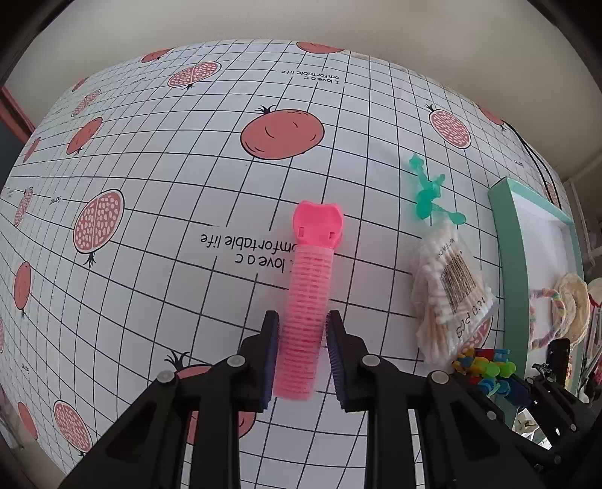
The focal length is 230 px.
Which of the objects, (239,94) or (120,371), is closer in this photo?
(120,371)

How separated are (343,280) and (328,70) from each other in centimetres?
24.9

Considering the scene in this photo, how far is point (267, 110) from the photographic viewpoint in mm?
181

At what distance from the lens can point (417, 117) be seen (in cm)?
19.4

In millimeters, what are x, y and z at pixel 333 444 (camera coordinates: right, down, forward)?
(22, 123, 115)

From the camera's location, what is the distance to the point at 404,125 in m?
0.188

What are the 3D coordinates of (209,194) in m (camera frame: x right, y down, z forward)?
(-0.066, -0.047, 0.155)

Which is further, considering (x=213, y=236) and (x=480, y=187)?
(x=480, y=187)

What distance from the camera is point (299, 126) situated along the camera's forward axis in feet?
0.579

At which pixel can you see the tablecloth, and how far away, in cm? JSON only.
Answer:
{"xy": [151, 263], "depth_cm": 13.9}

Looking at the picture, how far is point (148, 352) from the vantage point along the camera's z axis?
12.3 centimetres

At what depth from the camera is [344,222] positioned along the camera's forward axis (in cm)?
15.4

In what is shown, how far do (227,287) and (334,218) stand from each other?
0.077 meters

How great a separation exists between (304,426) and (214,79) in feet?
1.118

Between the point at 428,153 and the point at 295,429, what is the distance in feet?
0.825

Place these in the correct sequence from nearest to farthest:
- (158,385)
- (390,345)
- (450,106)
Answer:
(158,385) → (390,345) → (450,106)

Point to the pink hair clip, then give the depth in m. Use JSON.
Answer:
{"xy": [307, 301], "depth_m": 0.117}

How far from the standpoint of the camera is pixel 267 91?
19.0 cm

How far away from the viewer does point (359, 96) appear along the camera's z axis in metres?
0.195
